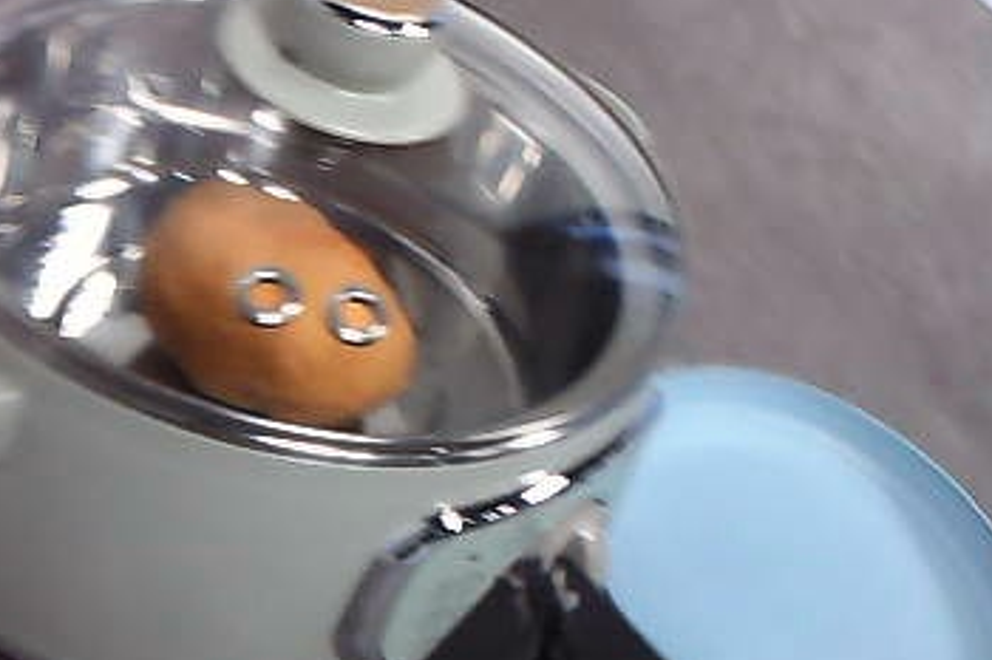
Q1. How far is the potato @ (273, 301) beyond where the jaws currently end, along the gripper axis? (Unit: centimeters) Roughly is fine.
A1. 25 cm.

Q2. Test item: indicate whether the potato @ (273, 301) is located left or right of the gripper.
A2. Left.

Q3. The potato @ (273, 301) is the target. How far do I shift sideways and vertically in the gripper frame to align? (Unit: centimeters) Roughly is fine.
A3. Left by 8 cm, then down by 5 cm.

